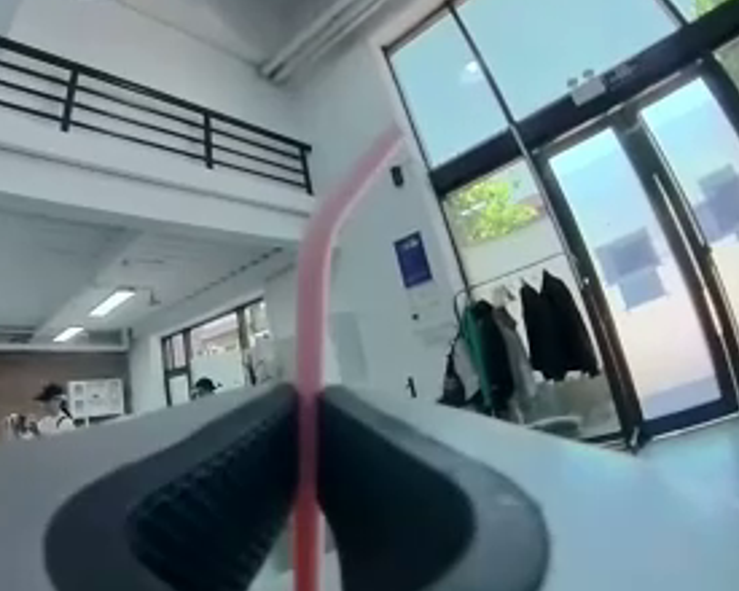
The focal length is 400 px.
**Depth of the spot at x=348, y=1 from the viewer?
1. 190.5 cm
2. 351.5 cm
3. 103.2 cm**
2

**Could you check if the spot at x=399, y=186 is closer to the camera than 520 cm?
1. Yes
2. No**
1

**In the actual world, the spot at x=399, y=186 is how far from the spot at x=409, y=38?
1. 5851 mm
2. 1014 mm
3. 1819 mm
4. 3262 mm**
3

